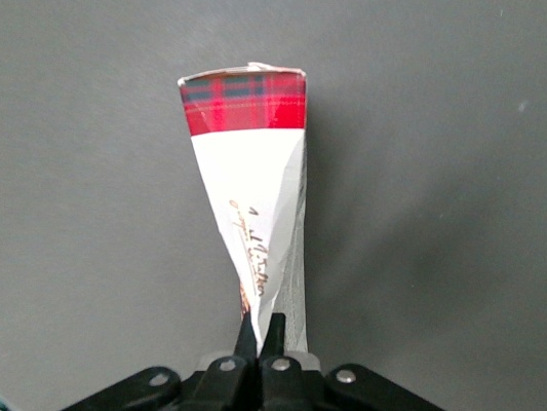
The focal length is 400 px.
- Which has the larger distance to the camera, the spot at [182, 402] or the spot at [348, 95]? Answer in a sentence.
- Of the spot at [182, 402] and the spot at [348, 95], the camera is farther from the spot at [348, 95].
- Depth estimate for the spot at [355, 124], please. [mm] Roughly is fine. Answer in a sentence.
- The camera sees the spot at [355, 124] at a depth of 249 millimetres.
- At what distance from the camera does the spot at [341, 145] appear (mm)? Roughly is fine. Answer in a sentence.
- The z-distance from the camera to the spot at [341, 145] is 252 millimetres.
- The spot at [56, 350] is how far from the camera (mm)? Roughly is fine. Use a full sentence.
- The camera's distance to the spot at [56, 350] comes out to 286 millimetres.
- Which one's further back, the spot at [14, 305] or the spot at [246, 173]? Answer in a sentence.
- Of the spot at [14, 305] and the spot at [246, 173], the more remote from the camera is the spot at [14, 305].
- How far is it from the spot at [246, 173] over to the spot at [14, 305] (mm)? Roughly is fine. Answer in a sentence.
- The actual distance between the spot at [246, 173] and the spot at [14, 305] is close to 235 millimetres.
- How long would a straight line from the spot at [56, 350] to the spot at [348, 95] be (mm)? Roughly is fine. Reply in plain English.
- Straight-line distance, the spot at [56, 350] to the spot at [348, 95]: 265 millimetres.
